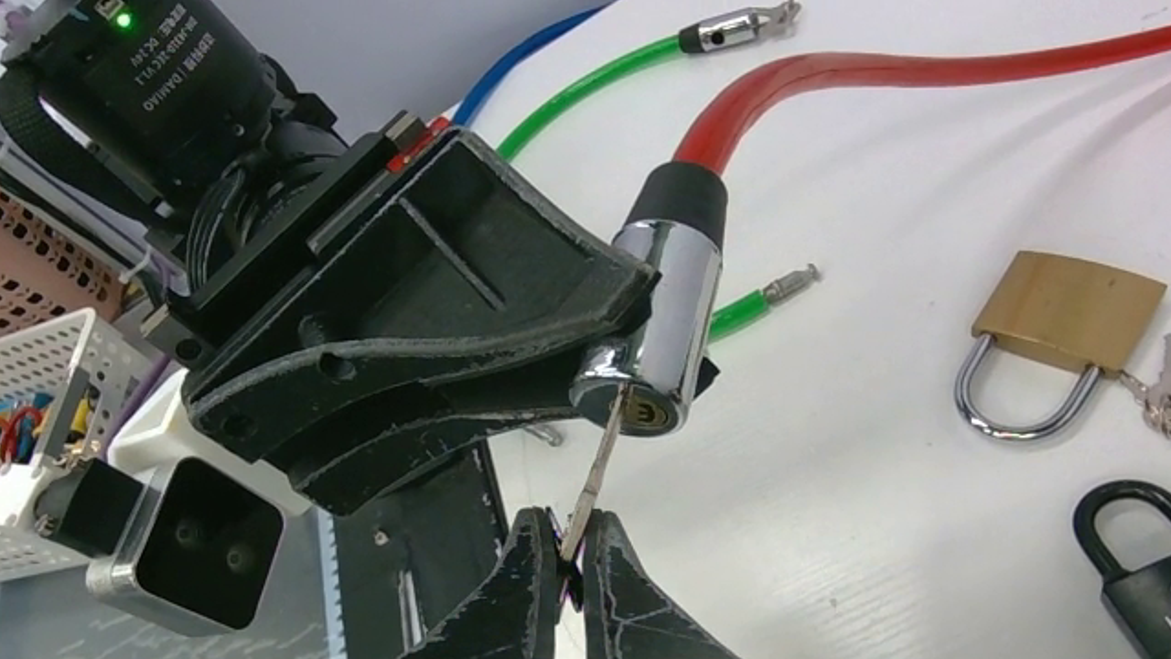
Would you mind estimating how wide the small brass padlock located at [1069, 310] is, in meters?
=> roughly 0.062 m
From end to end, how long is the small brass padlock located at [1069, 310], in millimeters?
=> roughly 97 mm
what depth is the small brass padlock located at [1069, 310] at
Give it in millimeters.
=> roughly 371 mm
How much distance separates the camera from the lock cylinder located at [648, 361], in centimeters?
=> roughly 15.1 cm
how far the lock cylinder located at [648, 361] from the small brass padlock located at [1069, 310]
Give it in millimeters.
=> roughly 312 mm
